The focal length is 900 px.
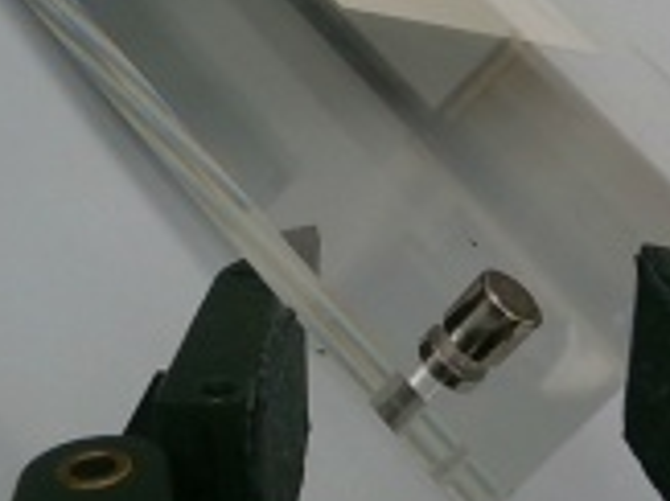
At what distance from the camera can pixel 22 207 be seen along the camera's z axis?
184mm

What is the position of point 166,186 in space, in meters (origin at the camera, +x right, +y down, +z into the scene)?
(-0.036, -0.014, 0.198)

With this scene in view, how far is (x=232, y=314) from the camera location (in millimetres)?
89

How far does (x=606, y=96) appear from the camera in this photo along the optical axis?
27.7 cm

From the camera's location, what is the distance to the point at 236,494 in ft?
0.24

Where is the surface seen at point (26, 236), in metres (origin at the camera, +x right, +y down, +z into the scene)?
(-0.060, -0.003, 0.180)

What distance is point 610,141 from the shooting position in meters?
0.26

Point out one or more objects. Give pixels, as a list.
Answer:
- short metal stud [478, 326]

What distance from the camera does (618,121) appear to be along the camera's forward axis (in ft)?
0.89

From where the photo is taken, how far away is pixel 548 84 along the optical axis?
270 mm

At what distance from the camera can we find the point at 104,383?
169 millimetres
